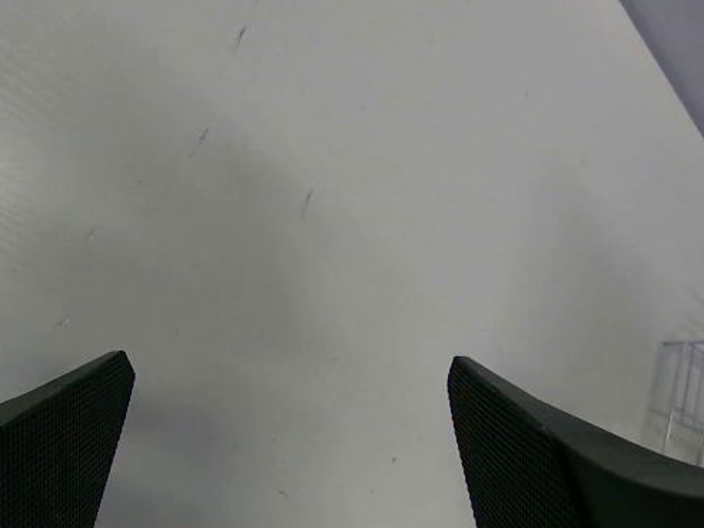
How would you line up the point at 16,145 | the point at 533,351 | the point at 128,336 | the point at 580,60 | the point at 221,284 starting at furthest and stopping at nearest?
the point at 580,60 > the point at 533,351 > the point at 221,284 > the point at 128,336 > the point at 16,145

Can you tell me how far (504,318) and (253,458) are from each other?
0.20m

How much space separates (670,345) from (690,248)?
0.10m

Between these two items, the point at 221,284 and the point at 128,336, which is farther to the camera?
the point at 221,284

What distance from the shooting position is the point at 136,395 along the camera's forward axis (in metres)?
0.24

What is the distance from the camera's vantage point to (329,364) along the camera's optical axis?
11.89 inches

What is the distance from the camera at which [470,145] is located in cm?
37.3

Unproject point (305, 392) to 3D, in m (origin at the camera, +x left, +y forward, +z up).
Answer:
(0.025, 0.292, -0.068)

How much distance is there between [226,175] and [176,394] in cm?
10.6

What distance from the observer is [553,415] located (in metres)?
0.10

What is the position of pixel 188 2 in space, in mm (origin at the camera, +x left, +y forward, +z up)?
(75, 257, 120)

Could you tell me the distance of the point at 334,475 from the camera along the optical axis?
303mm

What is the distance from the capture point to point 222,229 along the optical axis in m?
0.27

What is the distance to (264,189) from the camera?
0.917 ft

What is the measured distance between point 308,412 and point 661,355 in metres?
0.39

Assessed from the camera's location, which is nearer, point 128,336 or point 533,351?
point 128,336

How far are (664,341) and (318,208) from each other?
0.40 m

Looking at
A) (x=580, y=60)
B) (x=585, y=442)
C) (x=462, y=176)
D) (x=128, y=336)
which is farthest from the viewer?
(x=580, y=60)

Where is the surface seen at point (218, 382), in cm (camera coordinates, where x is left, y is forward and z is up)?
(6.4, 26.2, -5.7)

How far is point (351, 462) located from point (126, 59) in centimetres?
23.4

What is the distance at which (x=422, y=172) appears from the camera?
13.67 inches

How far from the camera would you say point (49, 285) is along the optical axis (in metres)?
0.22

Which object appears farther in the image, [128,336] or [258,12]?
[258,12]
